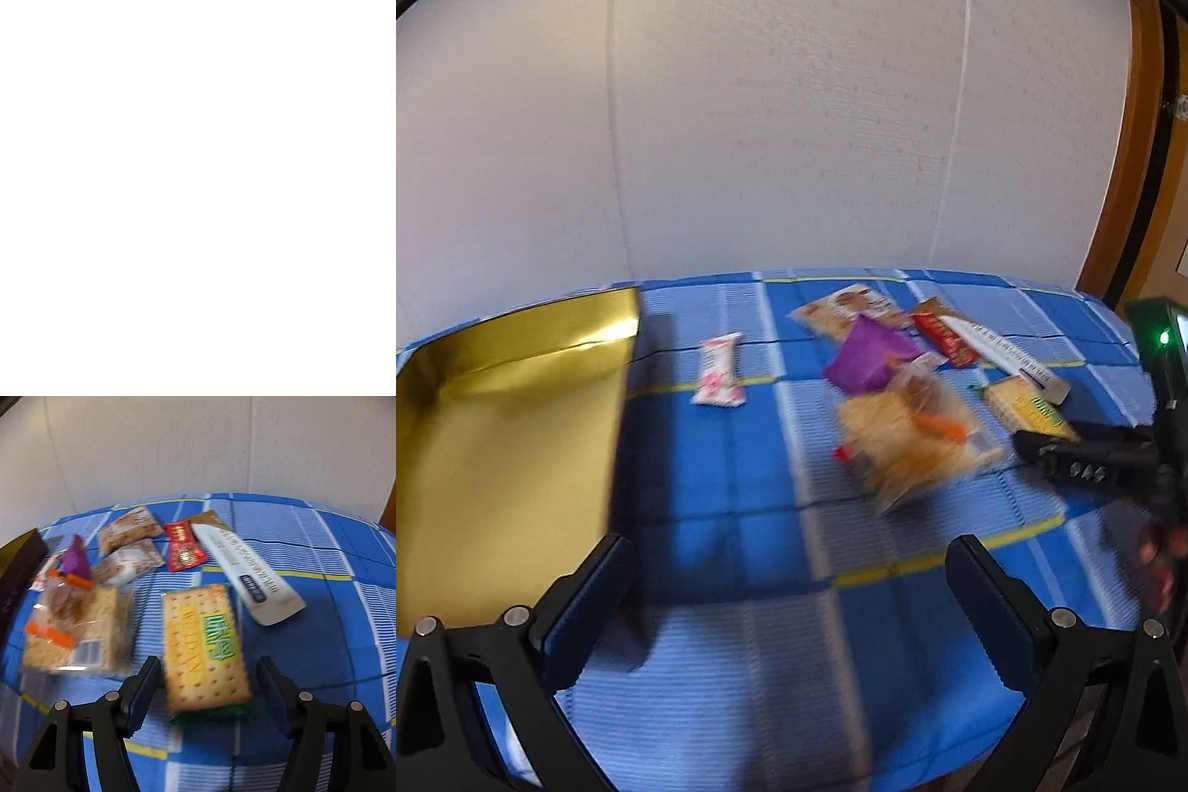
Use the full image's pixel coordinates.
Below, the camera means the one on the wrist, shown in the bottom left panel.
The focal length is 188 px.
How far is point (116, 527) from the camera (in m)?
0.196
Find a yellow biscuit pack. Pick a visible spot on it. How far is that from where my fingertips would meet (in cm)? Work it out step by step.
Where the fingertips would meet: pixel (210, 660), depth ~ 12.9 cm
Yellow biscuit pack: pixel (203, 645), depth ~ 11.3 cm
Forward = object depth - fingertip depth = 11.3 - 12.9 = -1.6 cm
Right of the fingertips ~ -0.5 cm
Down from the fingertips ~ -1.4 cm
Straight-line distance = sqrt(forward**2 + right**2 + down**2) = sqrt((-1.6)**2 + (-0.5)**2 + (-1.4)**2) = 2.2 cm
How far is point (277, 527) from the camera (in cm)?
21.1
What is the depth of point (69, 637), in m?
0.101
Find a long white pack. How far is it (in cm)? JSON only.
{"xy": [249, 572], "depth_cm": 15.7}
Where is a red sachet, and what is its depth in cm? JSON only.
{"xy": [183, 547], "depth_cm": 17.5}
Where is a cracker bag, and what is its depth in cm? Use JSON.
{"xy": [75, 627], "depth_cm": 11.0}
